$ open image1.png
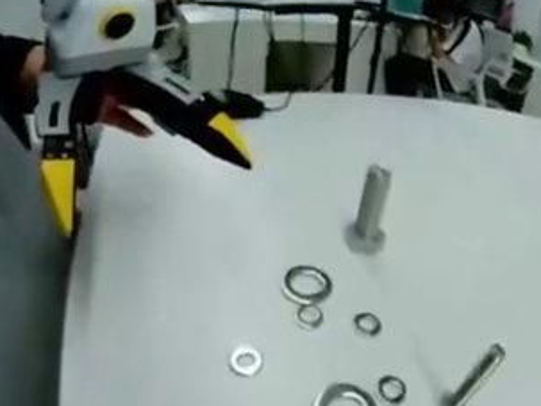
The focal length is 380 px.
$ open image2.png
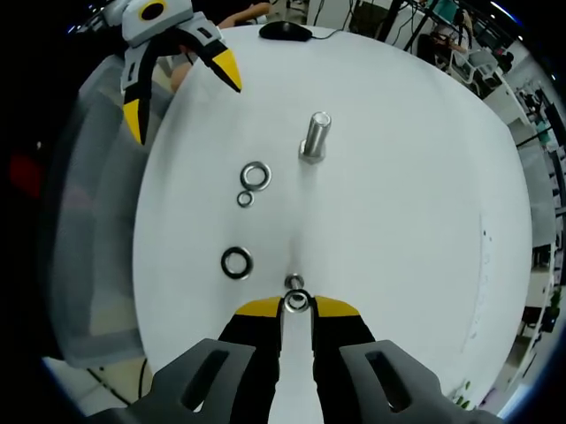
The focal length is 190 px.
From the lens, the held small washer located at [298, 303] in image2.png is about 126 mm away.
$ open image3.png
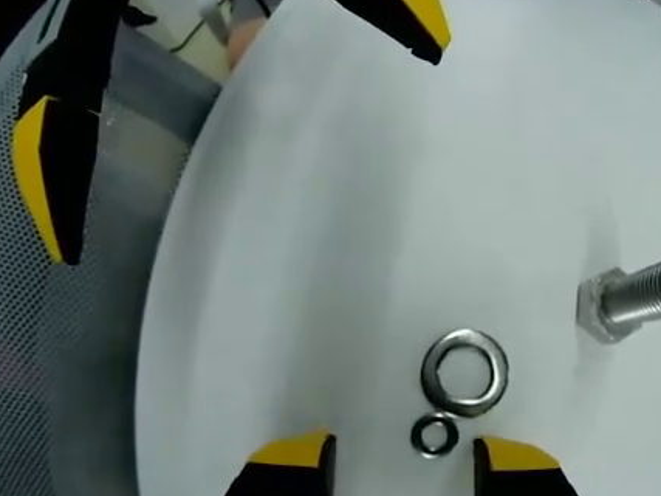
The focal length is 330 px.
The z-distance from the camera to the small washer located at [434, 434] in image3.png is 109 mm.
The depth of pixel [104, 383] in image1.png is 186 mm.
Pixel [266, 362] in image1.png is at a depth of 205 mm.
